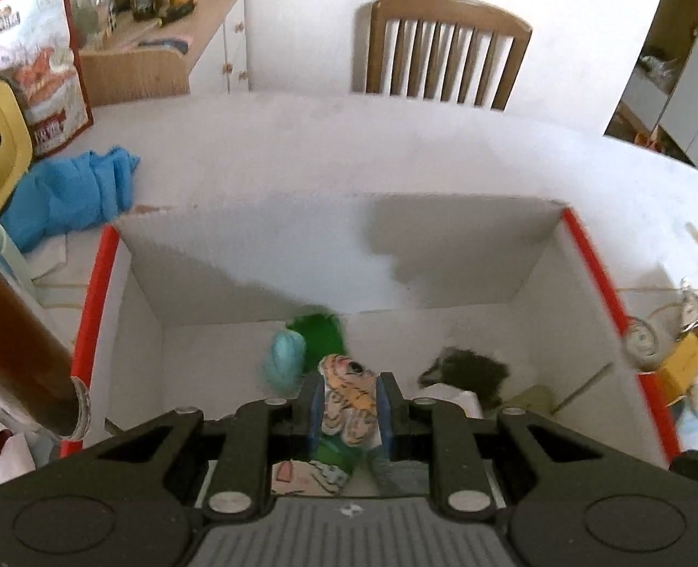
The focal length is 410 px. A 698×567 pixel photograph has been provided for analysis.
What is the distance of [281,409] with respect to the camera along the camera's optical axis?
99mm

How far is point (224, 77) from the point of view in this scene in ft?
2.398

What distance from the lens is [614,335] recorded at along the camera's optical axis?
0.621 ft

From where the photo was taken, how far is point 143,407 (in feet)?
0.685

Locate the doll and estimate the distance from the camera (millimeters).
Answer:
[349,401], 225 millimeters

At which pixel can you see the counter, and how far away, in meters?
[409,150], 0.429 meters

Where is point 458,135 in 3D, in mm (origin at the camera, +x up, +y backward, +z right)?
(178, -457, 131)

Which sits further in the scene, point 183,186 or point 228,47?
point 228,47

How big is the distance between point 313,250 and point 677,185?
611 mm

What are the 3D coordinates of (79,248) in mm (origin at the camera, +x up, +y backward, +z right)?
(32, -315, -248)

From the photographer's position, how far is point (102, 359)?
162mm

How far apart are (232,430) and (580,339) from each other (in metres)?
0.218

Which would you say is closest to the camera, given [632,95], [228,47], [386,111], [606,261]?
[606,261]

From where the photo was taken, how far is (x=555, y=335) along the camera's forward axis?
0.251 m

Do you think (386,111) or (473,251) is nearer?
(473,251)

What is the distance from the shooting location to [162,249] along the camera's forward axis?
216mm

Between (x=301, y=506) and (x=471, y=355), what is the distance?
0.208 m

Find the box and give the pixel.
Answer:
(599, 269)

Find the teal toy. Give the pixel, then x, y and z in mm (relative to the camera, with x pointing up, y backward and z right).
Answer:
(286, 366), at (-50, -239, -37)

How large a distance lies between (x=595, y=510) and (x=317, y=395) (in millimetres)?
83

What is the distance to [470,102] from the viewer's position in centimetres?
110.0
